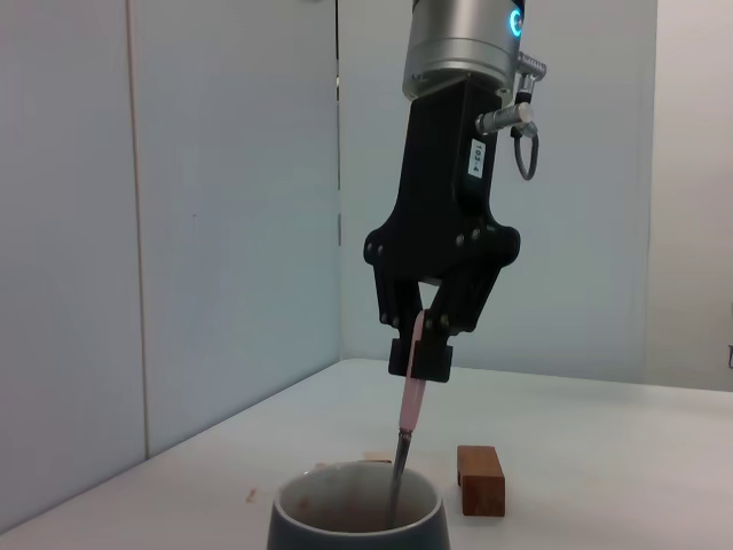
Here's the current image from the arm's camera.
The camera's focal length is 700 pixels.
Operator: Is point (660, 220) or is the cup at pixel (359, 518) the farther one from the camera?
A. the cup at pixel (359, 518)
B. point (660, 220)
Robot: B
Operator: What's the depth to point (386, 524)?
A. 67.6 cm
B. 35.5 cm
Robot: B
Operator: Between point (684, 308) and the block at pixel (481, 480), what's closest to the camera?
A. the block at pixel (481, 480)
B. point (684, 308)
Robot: A
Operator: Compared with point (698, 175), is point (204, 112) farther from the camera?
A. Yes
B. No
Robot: B
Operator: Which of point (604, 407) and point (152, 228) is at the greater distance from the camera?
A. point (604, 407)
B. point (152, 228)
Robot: A
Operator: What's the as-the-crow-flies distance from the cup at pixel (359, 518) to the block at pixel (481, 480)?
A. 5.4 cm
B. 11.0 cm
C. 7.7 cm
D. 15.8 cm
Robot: D
